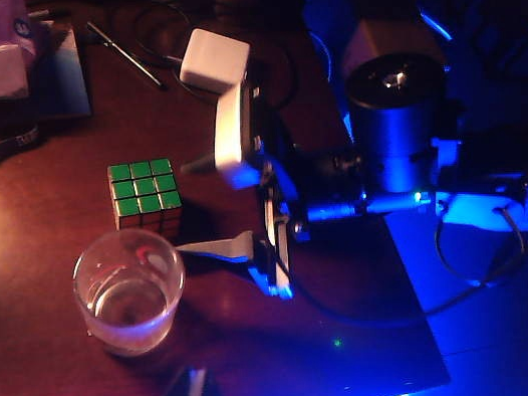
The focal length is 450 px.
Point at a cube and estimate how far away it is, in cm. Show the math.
Location: (146, 199)
Opposite edges: (113, 205), (178, 196)
Span in the image = sqrt((178 - 113)^2 + (205 - 196)^2) = 66 px
Real span: about 5.9 cm
Depth = focal length * real span / span in the image = 450 * 5.9 / 66 = 40.2 cm
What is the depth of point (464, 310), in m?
1.356
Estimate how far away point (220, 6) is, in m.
0.643
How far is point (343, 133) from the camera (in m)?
0.592
